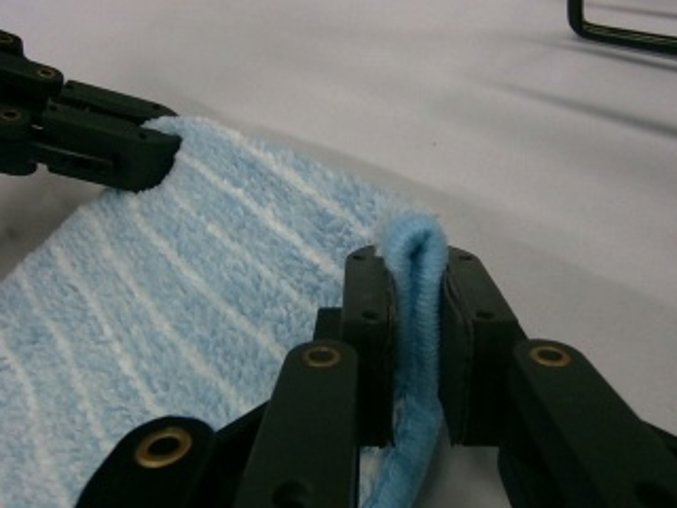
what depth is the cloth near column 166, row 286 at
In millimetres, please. 136 mm
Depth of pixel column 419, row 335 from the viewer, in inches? 3 in
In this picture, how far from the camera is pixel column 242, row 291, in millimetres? 120 mm
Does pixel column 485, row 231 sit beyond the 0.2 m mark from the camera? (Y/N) N
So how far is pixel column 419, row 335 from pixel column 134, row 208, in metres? 0.12 m
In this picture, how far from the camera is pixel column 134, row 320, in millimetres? 134 mm
